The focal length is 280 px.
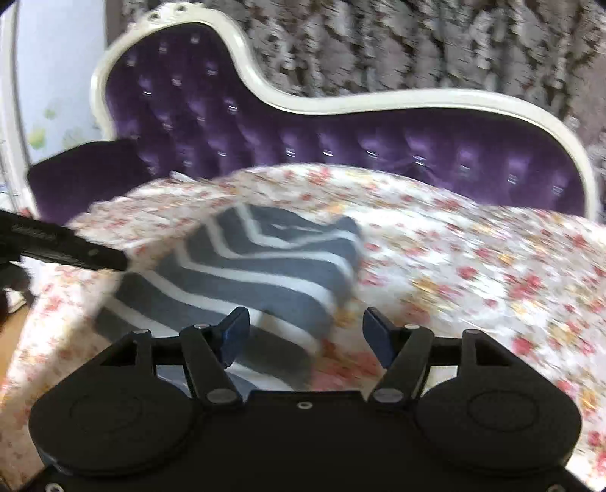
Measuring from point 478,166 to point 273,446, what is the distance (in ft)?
1.747

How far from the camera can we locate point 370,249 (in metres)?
0.328

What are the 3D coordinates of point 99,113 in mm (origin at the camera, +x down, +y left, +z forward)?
(-392, 603, 587)

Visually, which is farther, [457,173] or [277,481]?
[457,173]

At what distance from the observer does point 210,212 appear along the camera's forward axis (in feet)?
1.494

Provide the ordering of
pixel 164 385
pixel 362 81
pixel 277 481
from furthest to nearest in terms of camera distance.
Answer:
pixel 362 81
pixel 164 385
pixel 277 481

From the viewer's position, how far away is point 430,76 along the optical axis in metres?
0.443

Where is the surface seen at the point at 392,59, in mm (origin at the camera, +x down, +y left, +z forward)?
(-380, -174, 458)

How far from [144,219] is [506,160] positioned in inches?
26.65

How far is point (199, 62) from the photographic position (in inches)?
23.11

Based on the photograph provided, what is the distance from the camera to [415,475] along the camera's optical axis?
0.109 ft

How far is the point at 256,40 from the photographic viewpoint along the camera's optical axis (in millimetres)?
548

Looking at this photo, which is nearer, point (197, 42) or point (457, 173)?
point (457, 173)

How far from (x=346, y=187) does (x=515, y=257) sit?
0.316 m

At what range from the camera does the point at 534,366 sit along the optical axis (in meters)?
0.161

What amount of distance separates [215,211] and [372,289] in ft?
0.993

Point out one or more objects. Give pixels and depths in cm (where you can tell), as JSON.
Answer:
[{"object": "tufted purple backrest", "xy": [341, 148], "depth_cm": 55.8}, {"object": "floral sheet", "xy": [474, 273], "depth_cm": 27.4}, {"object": "striped garment", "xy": [258, 273]}, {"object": "dark purple cushion", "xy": [83, 178], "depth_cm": 54.6}]

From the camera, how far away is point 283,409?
54mm
